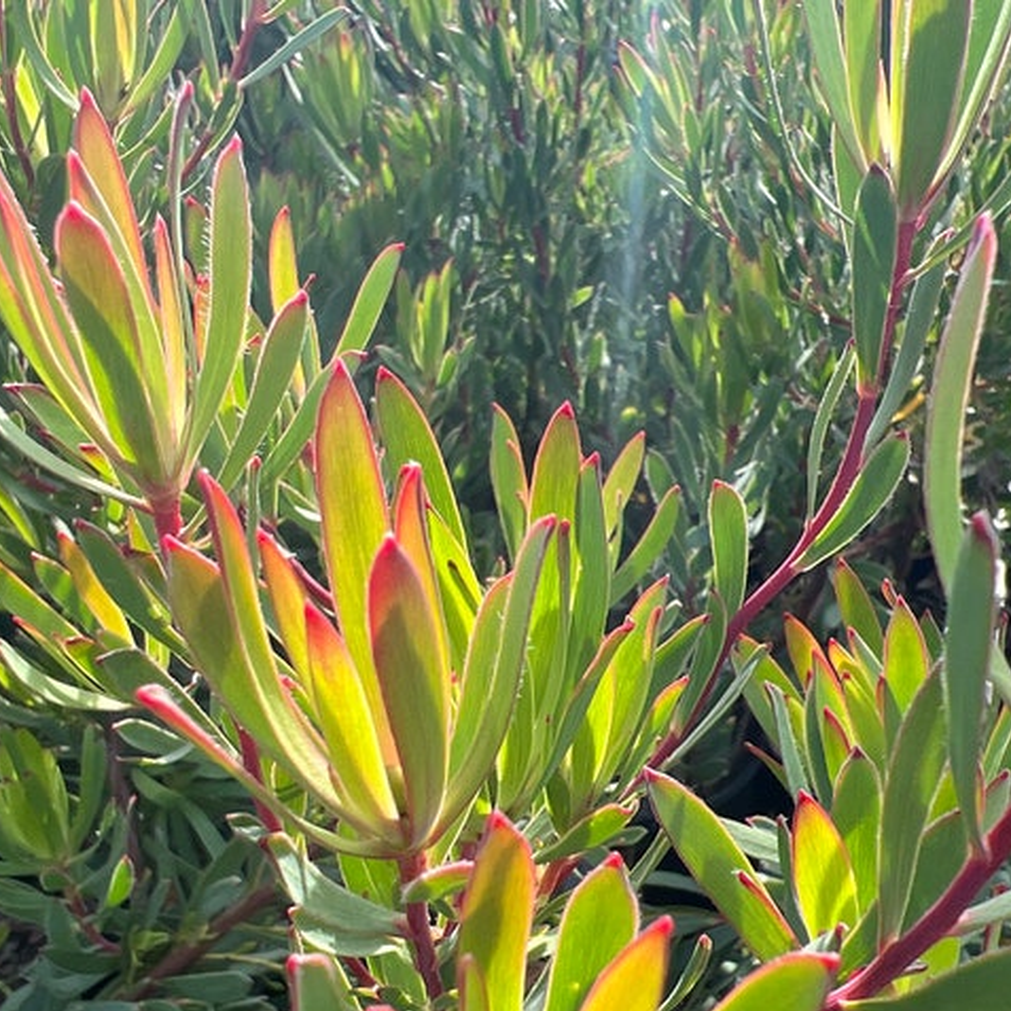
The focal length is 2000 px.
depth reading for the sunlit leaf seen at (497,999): 28.1cm
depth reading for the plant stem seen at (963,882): 27.9cm
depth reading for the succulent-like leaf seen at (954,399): 25.8cm
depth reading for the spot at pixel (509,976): 28.0cm
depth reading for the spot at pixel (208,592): 28.3cm
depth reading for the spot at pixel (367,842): 31.5cm
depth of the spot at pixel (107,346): 32.1cm
